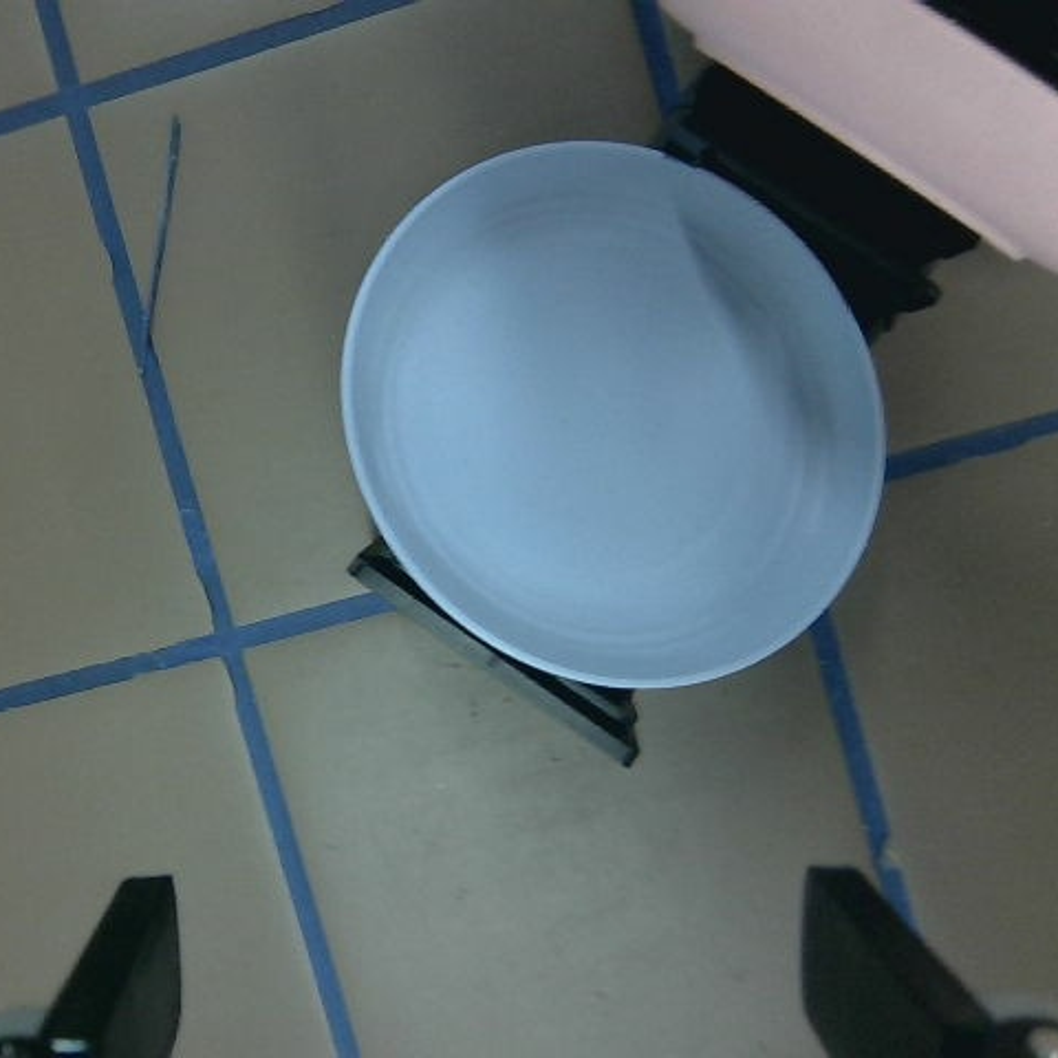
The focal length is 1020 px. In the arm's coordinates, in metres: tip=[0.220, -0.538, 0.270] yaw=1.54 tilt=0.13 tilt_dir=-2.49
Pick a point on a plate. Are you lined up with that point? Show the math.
Plate: pixel (613, 430)
Going straight down, the gripper lands at: (490, 688)
Gap right in the picture ≈ 0.049 m
Gap up in the picture ≈ 0.095 m
Picture right, in the arm's axes = (cos(yaw), sin(yaw)) = (cos(1.54), sin(1.54)) = (0.031, 1.000)
Picture up, in the arm's axes = (-sin(yaw), cos(yaw)) = (-1.000, 0.031)
Move = gap right × picture right + gap up × picture up = 0.049 × (0.031, 1.000) + 0.095 × (-1.000, 0.031) = (-0.093, 0.052) m
Target = tip + move = (0.220, -0.538) + (-0.093, 0.052) = (0.127, -0.486) m
Distance to move = √((-0.093)² + 0.052²) = 0.107 m
Lined up (within 0.02 m)? 0.107 ≥ 0.02, so no
